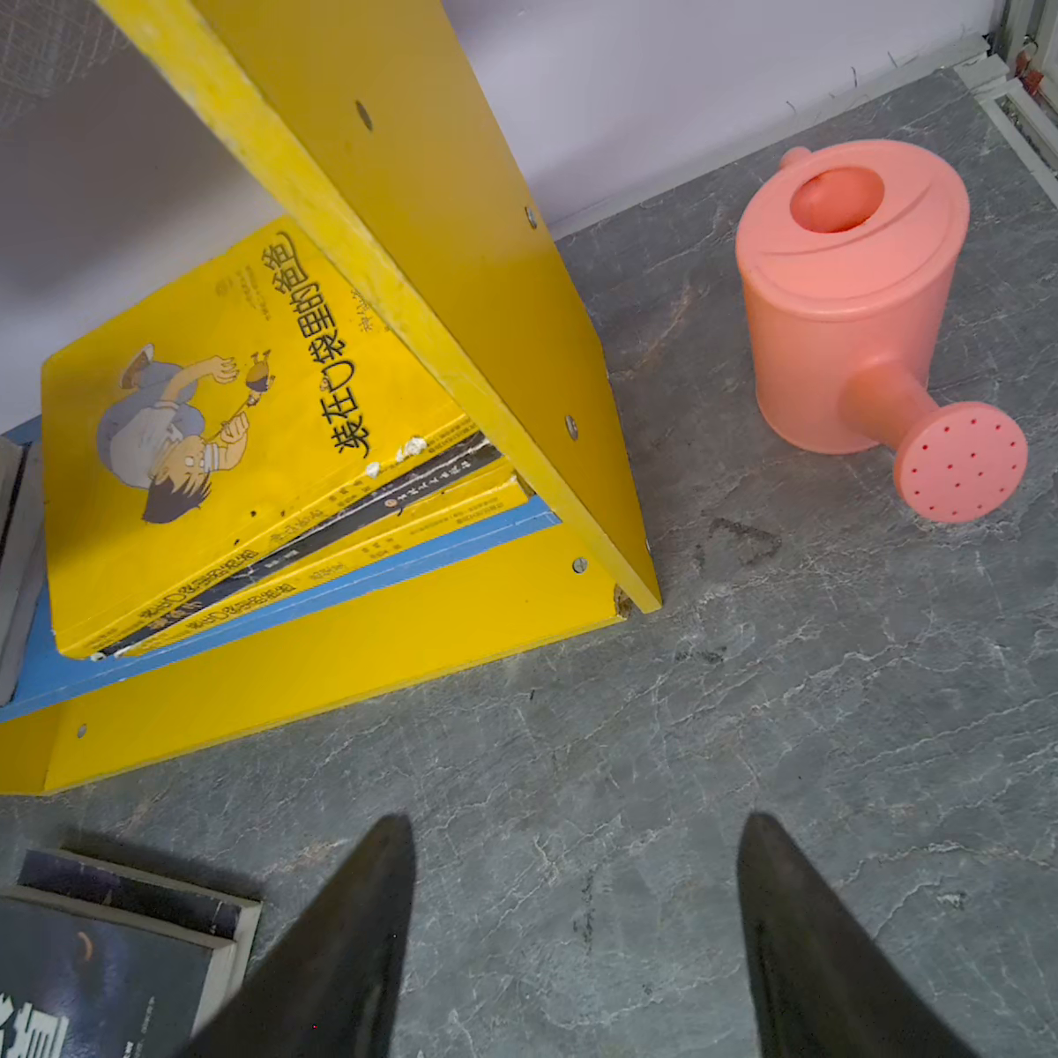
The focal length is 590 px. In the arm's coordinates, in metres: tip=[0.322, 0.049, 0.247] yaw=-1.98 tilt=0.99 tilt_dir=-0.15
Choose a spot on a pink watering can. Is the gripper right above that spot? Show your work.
Pink watering can: at (849, 240)
Where the gripper would land: (743, 838)
Error right in the picture ≈ 0.089 m
Error up in the picture ≈ 0.213 m
Picture right, in the arm's axes = (cos(yaw), sin(yaw)) = (cos(-1.98), sin(-1.98)) = (-0.398, -0.917)
Picture up, in the arm's axes = (-sin(yaw), cos(yaw)) = (0.917, -0.398)
Move = error right × picture right + error up × picture up = 0.089 × (-0.398, -0.917) + 0.213 × (0.917, -0.398) = (0.160, -0.166) m
Target = tip + move = (0.322, 0.049) + (0.160, -0.166) = (0.482, -0.117) m
Distance to move = √(0.160² + (-0.166)²) = 0.231 m
Lined up (within 0.02 m)? 0.231 ≥ 0.02, so no
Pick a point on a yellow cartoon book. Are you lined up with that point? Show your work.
Yellow cartoon book: at (243, 406)
Where the gripper would land: (743, 838)
Error right in the picture ≈ -0.162 m
Error up in the picture ≈ 0.154 m
Picture right, in the arm's axes = (cos(yaw), sin(yaw)) = (cos(-1.98), sin(-1.98)) = (-0.398, -0.917)
Picture up, in the arm's axes = (-sin(yaw), cos(yaw)) = (0.917, -0.398)
Move = error right × picture right + error up × picture up = -0.162 × (-0.398, -0.917) + 0.154 × (0.917, -0.398) = (0.206, 0.087) m
Target = tip + move = (0.322, 0.049) + (0.206, 0.087) = (0.528, 0.136) m
Distance to move = √(0.206² + 0.087²) = 0.224 m
Lined up (within 0.02 m)? 0.224 ≥ 0.02, so no
